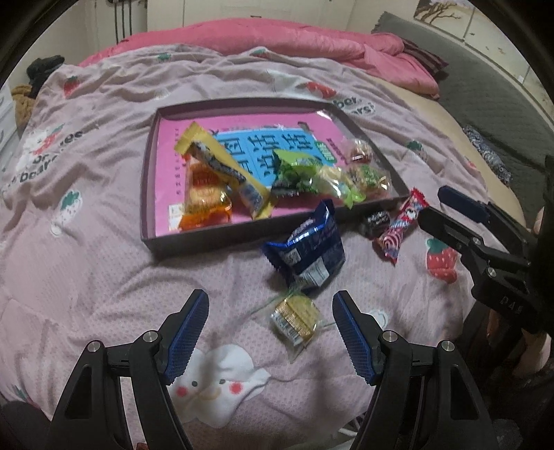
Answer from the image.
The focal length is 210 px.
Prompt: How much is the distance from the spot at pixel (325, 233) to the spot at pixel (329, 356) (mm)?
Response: Roughly 103 millimeters.

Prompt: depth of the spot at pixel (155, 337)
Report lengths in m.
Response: Roughly 0.070 meters.

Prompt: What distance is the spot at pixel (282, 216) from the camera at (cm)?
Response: Roughly 17.2 centimeters.

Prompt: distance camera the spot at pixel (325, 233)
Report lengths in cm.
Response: Roughly 16.5 centimeters.

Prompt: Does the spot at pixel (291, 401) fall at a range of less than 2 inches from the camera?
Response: No.

